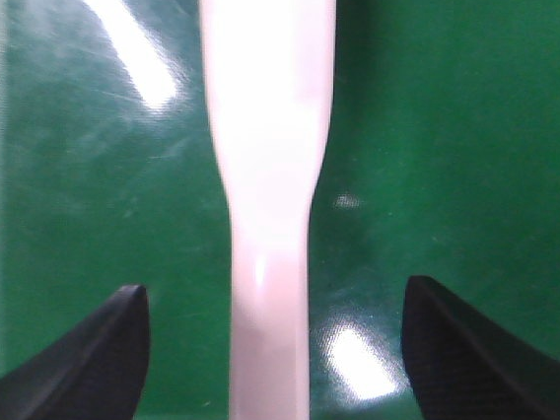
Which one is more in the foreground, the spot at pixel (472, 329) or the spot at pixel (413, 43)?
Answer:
spot at pixel (472, 329)
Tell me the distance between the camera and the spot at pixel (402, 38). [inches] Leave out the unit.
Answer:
7.4
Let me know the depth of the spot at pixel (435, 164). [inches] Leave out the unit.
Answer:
7.9
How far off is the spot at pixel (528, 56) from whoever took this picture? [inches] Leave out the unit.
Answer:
7.4
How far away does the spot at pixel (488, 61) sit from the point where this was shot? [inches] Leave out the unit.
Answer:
7.5
